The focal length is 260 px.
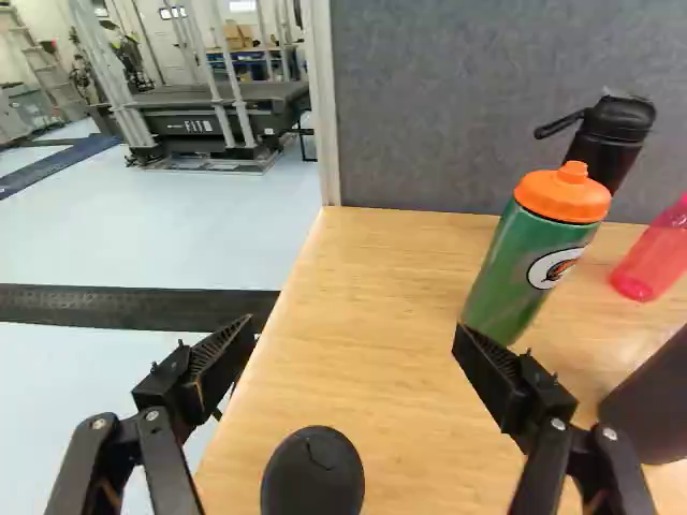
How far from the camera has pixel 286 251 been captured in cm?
162.8

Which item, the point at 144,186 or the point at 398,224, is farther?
the point at 144,186

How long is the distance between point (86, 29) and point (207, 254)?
1992 mm

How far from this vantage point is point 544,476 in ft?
0.272

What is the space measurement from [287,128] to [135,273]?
6.312 feet

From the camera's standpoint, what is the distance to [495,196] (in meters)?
0.563

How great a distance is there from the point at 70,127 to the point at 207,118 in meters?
4.349

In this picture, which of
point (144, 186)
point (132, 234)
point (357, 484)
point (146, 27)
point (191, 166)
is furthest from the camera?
point (146, 27)

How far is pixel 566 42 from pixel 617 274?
0.373 meters

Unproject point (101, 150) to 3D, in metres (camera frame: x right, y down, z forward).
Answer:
(-3.374, -1.565, 3.326)

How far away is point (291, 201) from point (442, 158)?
1770 mm

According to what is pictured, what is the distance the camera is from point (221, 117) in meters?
2.263

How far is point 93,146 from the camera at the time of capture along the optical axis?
131.10 inches

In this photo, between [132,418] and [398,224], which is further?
[398,224]

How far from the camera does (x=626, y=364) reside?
30.6cm

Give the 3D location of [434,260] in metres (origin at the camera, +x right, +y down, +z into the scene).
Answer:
(0.145, -0.013, 0.457)

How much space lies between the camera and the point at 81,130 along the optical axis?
13.418ft

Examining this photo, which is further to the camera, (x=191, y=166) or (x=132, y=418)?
(x=191, y=166)

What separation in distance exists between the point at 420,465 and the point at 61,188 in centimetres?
388.2

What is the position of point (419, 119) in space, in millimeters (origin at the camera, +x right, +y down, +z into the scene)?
(126, -284, 487)

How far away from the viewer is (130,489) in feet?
2.525

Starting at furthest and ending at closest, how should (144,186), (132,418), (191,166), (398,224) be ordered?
(191,166) → (144,186) → (398,224) → (132,418)

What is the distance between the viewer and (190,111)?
2.276 metres
